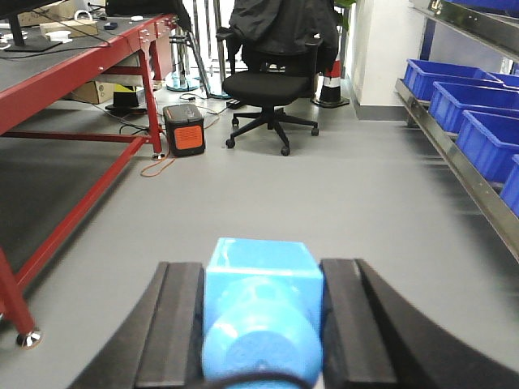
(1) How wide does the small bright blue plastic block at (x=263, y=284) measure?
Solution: 0.028 metres
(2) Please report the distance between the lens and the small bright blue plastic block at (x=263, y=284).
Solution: 0.095 metres
